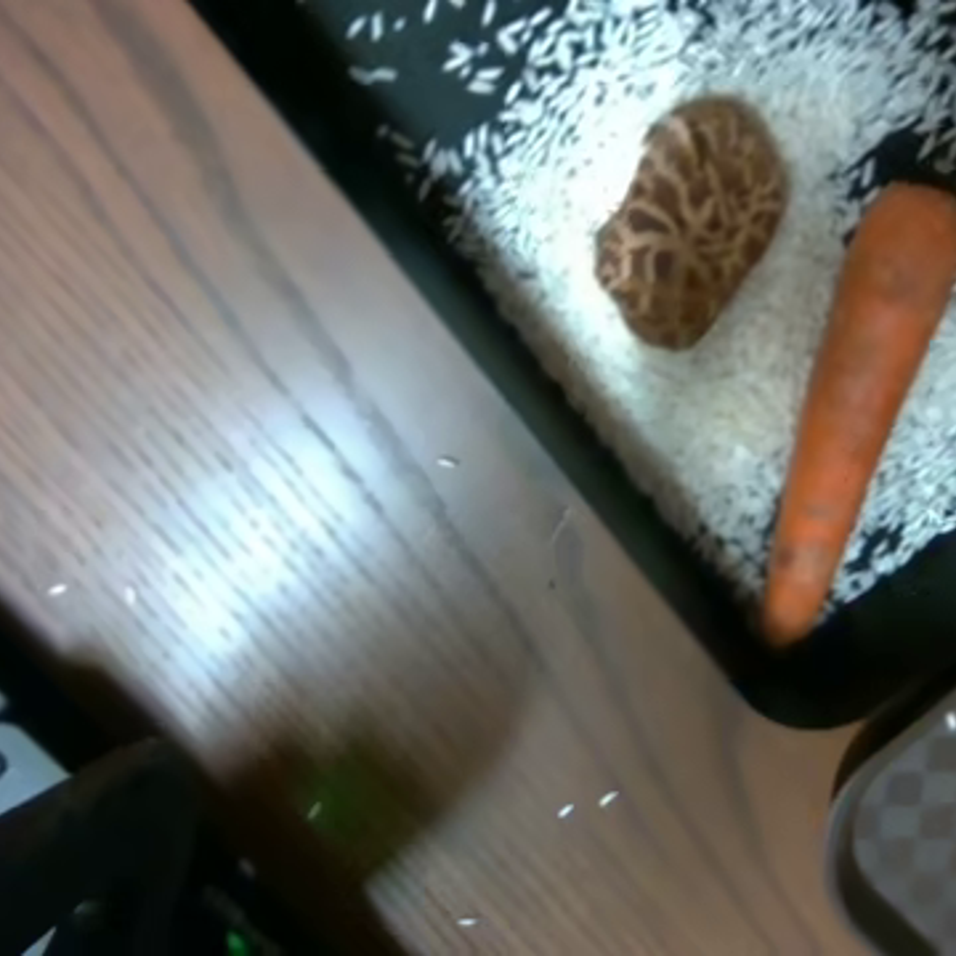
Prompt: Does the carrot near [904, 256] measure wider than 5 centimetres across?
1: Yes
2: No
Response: 2

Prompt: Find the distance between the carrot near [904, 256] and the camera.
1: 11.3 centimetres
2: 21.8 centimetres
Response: 2

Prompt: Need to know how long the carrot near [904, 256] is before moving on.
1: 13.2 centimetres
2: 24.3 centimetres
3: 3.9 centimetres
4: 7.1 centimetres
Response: 1

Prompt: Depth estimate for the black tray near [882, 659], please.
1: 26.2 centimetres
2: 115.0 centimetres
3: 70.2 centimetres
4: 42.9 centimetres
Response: 1

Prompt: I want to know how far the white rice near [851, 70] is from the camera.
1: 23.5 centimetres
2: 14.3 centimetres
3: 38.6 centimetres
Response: 1

